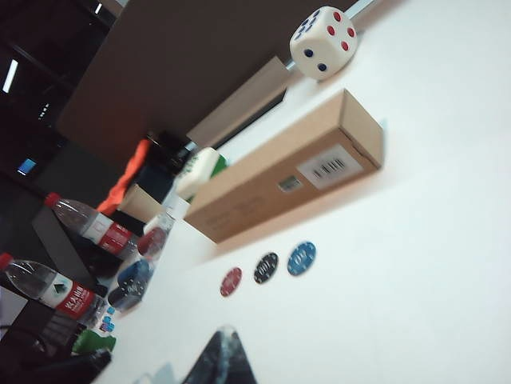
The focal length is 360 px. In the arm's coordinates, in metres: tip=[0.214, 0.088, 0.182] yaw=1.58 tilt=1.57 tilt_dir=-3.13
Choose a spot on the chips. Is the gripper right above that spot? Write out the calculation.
Chips: pixel (267, 267)
Spot straight below the gripper: below the image
Offset right in the image ≈ -0.138 m
Offset up in the image ≈ 0.244 m
Image right, in the arm's axes = (cos(yaw), sin(yaw)) = (cos(1.58), sin(1.58)) = (-0.009, 1.000)
Image up, in the arm's axes = (-sin(yaw), cos(yaw)) = (-1.000, -0.009)
Move = offset right * image right + offset up * image up = -0.138 * (-0.009, 1.000) + 0.244 * (-1.000, -0.009) = (-0.243, -0.140) m
Goal = tip + move = (0.214, 0.088) + (-0.243, -0.140) = (-0.029, -0.052) m
Distance to move = sqrt((-0.243)^2 + (-0.140)^2) = 0.280 m
Lined up (within 0.02 m)? 0.280 >= 0.02, so no
